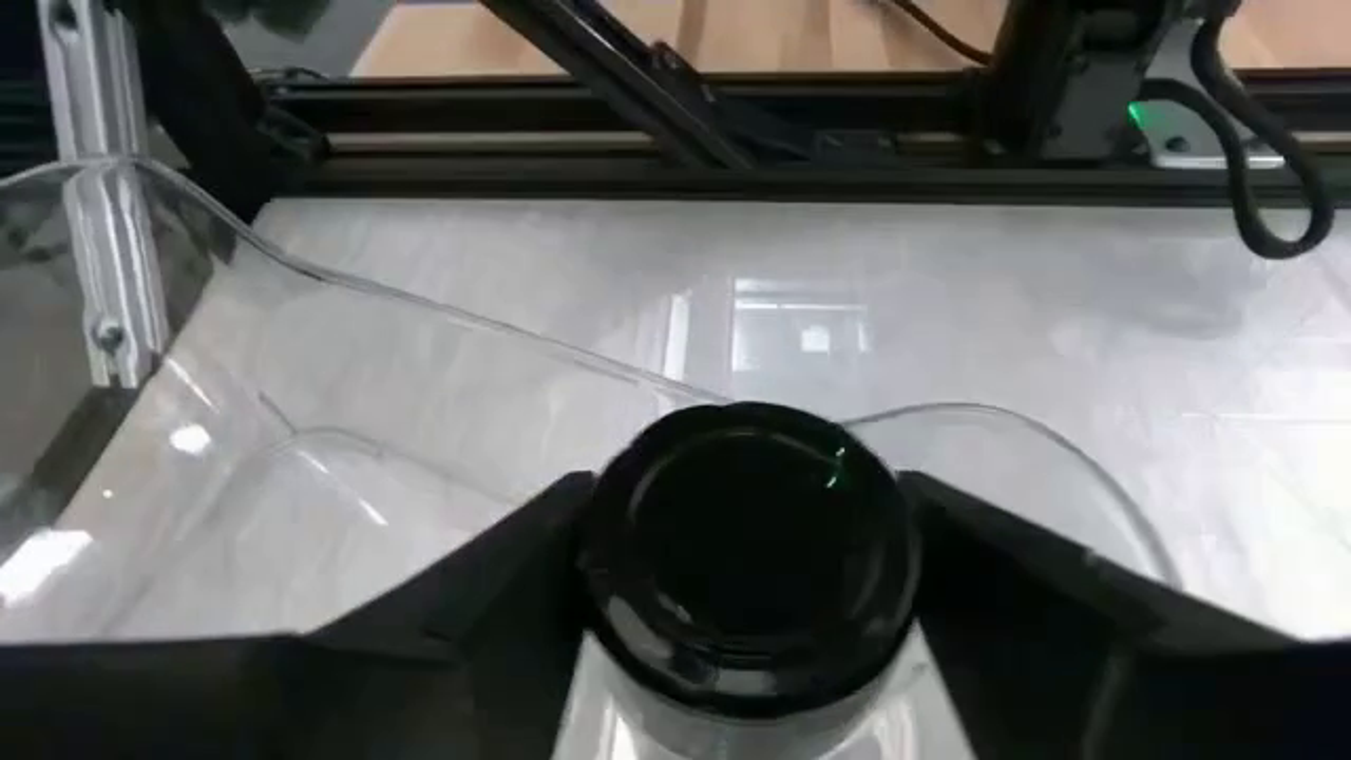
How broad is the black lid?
My estimate is 4.1 centimetres.
